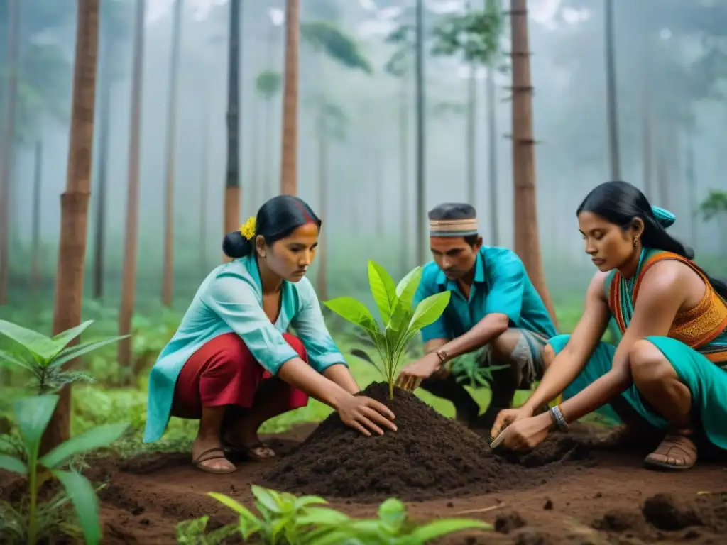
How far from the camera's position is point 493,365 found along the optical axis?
10.1 ft

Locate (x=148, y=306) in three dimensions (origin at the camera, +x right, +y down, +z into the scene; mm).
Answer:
(-3062, 491, 9023)

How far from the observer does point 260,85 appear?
11.0 metres

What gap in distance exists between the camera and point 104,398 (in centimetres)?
403

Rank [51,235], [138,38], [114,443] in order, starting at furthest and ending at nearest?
[51,235], [138,38], [114,443]

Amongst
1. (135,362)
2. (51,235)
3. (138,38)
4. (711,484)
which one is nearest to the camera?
(711,484)

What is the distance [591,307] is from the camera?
2.54 metres

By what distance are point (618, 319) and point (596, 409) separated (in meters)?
0.37

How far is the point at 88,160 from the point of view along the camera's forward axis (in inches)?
123

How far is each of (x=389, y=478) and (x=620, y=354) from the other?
0.92 m

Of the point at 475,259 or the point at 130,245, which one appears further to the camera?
the point at 130,245

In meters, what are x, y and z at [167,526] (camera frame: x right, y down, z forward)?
(-0.53, 0.70, 1.73)

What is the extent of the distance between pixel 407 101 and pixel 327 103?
2.65m

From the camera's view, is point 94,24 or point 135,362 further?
point 135,362

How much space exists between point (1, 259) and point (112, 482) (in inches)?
259

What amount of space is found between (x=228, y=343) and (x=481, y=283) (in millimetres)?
1269

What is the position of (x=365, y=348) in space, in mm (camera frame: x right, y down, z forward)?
(26, 791, 6559)

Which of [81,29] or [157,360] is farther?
[81,29]

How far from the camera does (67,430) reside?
2.94 metres

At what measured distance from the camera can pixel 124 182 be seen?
35.5 ft

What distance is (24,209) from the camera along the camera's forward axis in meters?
10.2

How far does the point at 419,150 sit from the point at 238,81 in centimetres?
403

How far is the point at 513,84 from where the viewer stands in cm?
455
